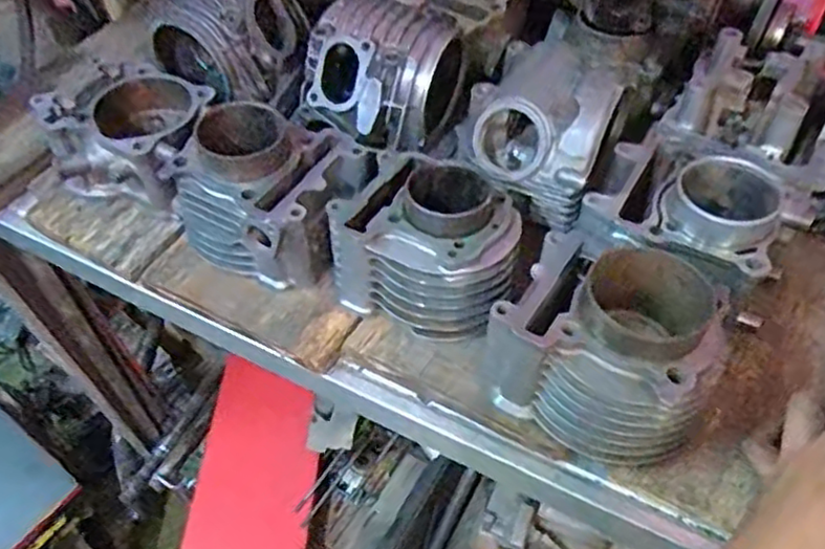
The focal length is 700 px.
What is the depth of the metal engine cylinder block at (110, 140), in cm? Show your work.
Edges: (30, 100), (213, 99)
True size ≈ 15.0 cm
Apparent size = √((213 − 30)² + (100 − 99)²) = 183 px
Depth = focal length × true size / apparent size = 700 × 15.0 / 183 = 57.4 cm
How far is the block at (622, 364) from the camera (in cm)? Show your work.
Edges: (486, 349), (732, 349)
True size ≈ 15.0 cm
Apparent size = 732 − 486 = 246 px
Depth = focal length × true size / apparent size = 700 × 15.0 / 246 = 42.7 cm
